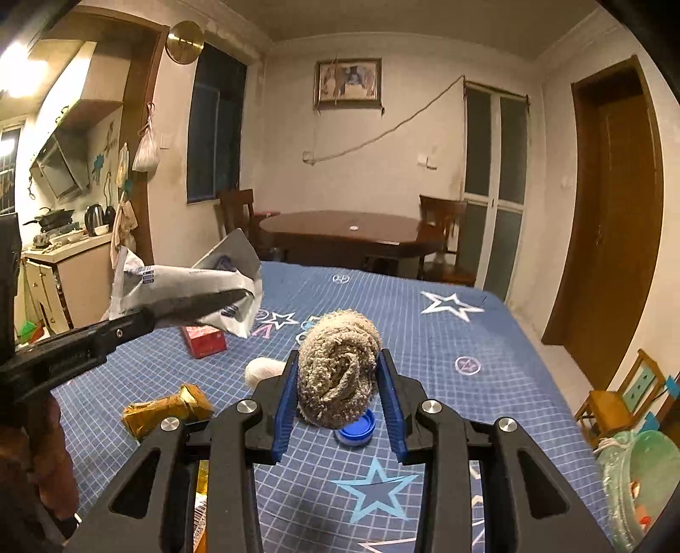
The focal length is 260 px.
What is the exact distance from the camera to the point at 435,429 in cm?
6.5

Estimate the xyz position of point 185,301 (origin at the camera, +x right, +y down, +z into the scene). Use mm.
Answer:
(-114, 11, 168)

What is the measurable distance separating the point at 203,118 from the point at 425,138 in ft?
6.212

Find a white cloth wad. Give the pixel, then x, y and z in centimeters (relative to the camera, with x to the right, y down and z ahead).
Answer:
[264,370], at (-8.1, 8.9, 26.1)

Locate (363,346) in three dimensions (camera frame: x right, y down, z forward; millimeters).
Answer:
(10, 25, 110)

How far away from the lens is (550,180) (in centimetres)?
170.6

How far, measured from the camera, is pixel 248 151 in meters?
2.218

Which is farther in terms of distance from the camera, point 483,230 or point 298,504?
point 483,230

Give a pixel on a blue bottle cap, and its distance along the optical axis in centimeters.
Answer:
[356, 430], 24.6 centimeters

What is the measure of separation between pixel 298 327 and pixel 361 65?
253.6cm

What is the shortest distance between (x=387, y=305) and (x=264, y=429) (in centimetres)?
51.7

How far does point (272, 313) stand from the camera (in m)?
0.515

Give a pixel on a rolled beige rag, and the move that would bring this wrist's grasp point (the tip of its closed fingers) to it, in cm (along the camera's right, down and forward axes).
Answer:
(338, 370), offset (-0.2, -0.1, -2.3)

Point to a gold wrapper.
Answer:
(168, 411)

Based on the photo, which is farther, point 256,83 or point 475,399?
point 256,83

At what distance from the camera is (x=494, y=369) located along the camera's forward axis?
14.04 inches

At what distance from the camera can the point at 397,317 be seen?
521mm

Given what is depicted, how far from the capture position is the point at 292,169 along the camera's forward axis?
2311 mm

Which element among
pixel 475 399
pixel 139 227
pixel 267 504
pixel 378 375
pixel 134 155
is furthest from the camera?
pixel 139 227

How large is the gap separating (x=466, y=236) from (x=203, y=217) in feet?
7.675

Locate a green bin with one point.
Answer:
(638, 481)

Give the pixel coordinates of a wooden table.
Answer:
(349, 230)

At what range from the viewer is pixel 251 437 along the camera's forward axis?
0.065 m
